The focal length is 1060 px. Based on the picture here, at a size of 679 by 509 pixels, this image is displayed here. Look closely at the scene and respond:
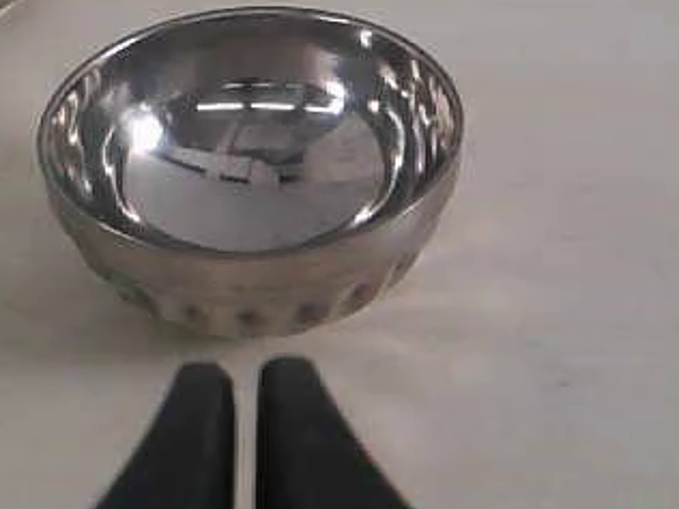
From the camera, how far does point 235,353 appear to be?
1.160 feet

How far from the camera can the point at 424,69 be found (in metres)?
0.361

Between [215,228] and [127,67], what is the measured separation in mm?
73

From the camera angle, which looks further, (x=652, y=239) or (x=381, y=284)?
(x=652, y=239)

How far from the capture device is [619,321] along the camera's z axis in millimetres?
365

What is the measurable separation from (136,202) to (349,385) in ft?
0.298

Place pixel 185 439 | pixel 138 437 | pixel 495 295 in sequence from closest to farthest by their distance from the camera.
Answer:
pixel 185 439, pixel 138 437, pixel 495 295

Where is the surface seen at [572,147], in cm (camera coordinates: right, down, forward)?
(9.3, -4.4, 43.5)

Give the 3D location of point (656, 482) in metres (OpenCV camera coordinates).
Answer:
(0.089, 0.064, 0.320)

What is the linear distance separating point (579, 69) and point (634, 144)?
5.7cm

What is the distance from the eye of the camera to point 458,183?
41.9 centimetres

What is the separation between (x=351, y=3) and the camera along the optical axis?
0.524 m

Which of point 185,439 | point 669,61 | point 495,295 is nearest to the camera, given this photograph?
point 185,439

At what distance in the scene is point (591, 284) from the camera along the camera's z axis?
0.378 meters

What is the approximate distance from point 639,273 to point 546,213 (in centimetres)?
4.2

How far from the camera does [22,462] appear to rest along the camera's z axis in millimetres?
321

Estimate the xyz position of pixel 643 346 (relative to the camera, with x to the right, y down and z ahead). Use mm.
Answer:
(97, 29, 357)

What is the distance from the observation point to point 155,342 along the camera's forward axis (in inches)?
14.06

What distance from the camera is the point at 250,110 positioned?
376 millimetres

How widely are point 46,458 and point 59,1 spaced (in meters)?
0.289

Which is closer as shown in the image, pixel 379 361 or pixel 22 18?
pixel 379 361

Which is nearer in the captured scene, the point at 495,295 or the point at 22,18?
the point at 495,295

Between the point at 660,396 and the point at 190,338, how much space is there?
150mm
